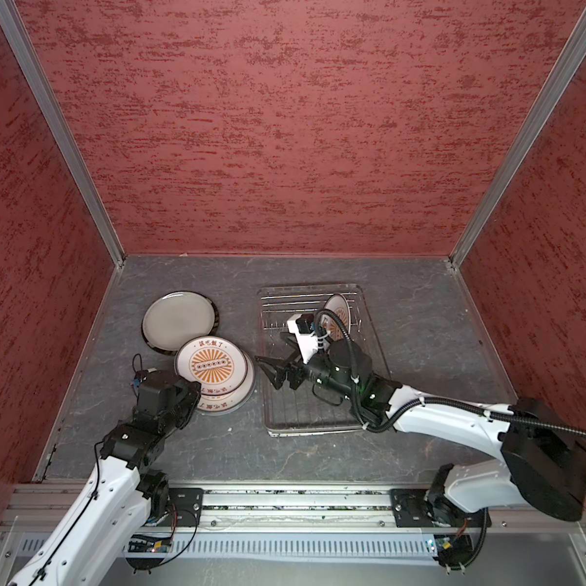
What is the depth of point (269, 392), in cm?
90.4
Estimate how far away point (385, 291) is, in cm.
116.6
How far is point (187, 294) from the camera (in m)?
1.095
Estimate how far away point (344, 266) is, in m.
1.234
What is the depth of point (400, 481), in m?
0.796
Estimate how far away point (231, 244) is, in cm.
125.5
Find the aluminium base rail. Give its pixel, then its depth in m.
(289, 516), 0.745 m
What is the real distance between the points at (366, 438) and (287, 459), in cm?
19.7
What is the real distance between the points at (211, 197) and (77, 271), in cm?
44.9
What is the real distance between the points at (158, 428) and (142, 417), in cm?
3.4
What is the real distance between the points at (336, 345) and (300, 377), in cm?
12.2
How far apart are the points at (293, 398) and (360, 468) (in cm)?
22.4
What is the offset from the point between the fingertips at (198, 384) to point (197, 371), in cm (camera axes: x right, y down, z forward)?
-0.7, -2.4, 2.2
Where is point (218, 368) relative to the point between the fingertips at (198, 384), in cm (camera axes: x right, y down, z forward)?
4.0, -2.6, 4.9
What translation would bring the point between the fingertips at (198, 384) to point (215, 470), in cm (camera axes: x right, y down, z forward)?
4.7, 18.6, -3.8
